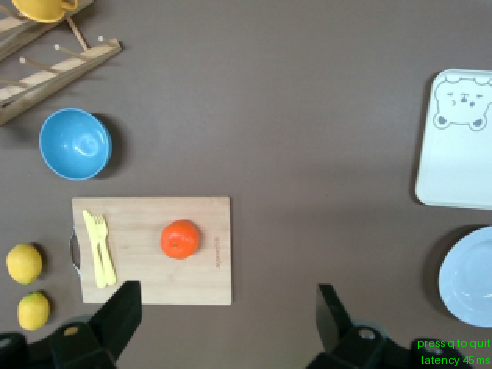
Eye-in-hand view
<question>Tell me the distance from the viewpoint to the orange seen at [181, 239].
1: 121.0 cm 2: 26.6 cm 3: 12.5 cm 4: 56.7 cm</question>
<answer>4</answer>
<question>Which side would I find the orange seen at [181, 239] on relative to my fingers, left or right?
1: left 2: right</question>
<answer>1</answer>
